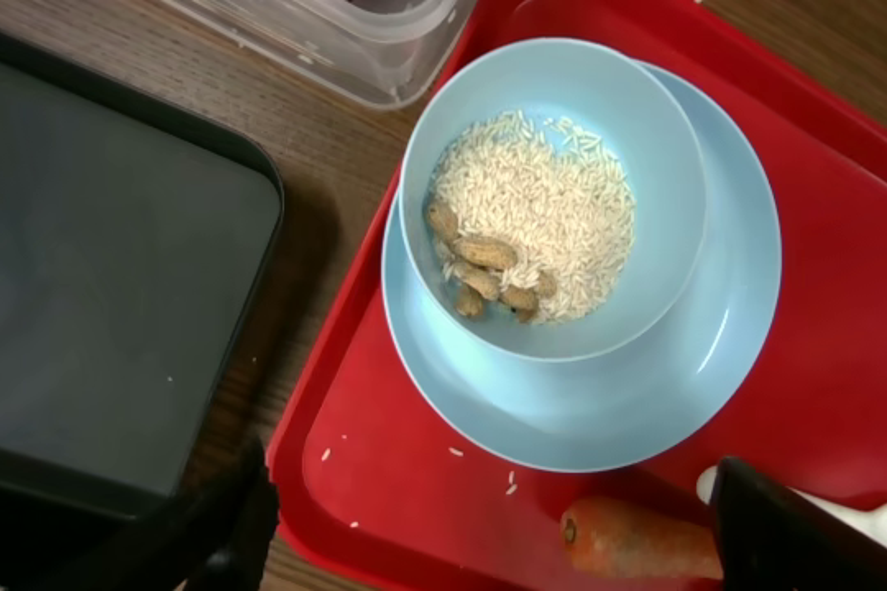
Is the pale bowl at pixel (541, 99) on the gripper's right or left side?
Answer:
right
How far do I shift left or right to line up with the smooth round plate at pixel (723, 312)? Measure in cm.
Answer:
right 11.5 cm
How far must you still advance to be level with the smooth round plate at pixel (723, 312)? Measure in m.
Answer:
0.164 m
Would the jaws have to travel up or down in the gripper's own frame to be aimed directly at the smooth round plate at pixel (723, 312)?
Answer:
down
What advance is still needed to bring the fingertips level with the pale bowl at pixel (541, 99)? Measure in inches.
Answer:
7.0 in
